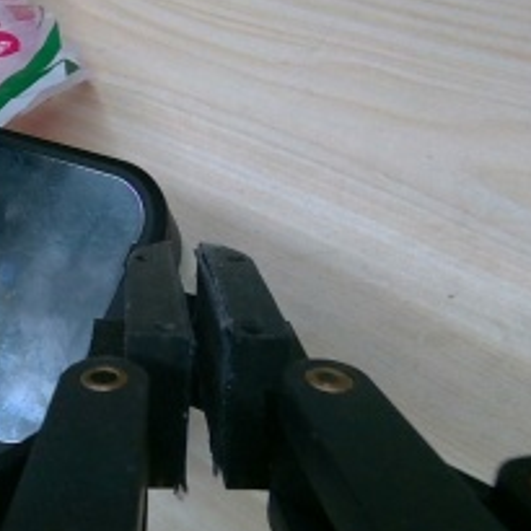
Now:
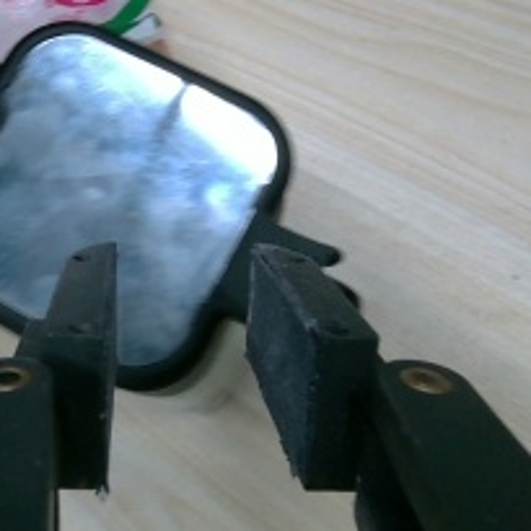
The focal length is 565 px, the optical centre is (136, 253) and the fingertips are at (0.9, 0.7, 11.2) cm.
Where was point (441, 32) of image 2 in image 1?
[361, 49]
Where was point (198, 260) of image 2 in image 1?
[73, 329]
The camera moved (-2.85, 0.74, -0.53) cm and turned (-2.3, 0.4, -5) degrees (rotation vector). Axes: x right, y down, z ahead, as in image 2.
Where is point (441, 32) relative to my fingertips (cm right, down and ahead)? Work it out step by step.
Same point in image 1: (361, 49)
Lens distortion: small
Corrected for the turn = (361, 49) rotated by (2.3, -0.4, 5) degrees = (378, 44)
Parallax in x = 378 − 441 = -63 px
Pixels from centre = 378 − 136 = 242 px
Depth = (focal length × move right − pixels from centre × move ahead) / parallax = (565 × (-2.85) − 242 × (-0.53)) / (-63) = (-1610.25 − (-128.26)) / (-63) = -1481.99 / (-63) = 23.5 cm
Right of the camera ≈ 12.8 cm
Down from the camera ≈ -9.3 cm
From the fingertips = (right, down, depth) − fingertips = (12.8, -9.3, 23.5) − (0.9, 0.7, 11.2) = (11.9, -10.0, 12.3) cm
Would the fingertips close on that exact spot? no
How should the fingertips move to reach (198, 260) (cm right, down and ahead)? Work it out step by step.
Same point in image 1: (73, 329)
Lens distortion: small
Corrected for the turn = (73, 329) rotated by (2.3, -0.4, 5) degrees = (64, 300)
Parallax in x = 64 − 198 = -134 px
Pixels from centre = 64 − 136 = -72 px
Depth = (focal length × move right − pixels from centre × move ahead) / parallax = (565 × (-2.85) − (-72) × (-0.53)) / (-134) = (-1610.25 − 38.16) / (-134) = -1648.41 / (-134) = 12.3 cm
Right of the camera = (x − centre x) × depth / focal length = (198 − 136) × 12.3 / 565 = 1.3 cm
Down from the camera = (y − centre y) × depth / focal length = (260 − 253) × 12.3 / 565 = 0.2 cm
From the fingertips = (right, down, depth) − fingertips = (1.3, 0.2, 12.3) − (0.9, 0.7, 11.2) = (0.4, -0.5, 1.1) cm
Would the fingertips close on that exact spot? maybe
